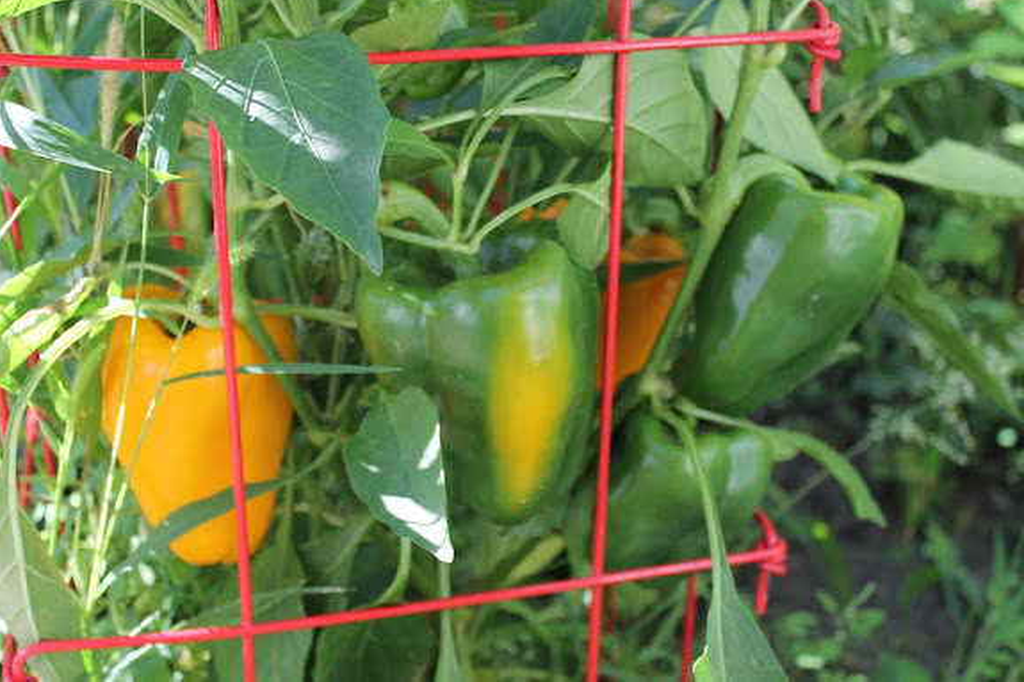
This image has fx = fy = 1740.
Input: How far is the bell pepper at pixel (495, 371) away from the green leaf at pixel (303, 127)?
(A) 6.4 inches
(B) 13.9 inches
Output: A
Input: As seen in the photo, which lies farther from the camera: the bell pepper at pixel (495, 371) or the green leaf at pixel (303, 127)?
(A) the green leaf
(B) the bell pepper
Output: B
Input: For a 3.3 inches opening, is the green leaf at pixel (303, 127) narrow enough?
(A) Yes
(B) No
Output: A
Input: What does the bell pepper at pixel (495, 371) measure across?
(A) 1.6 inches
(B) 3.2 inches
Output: B
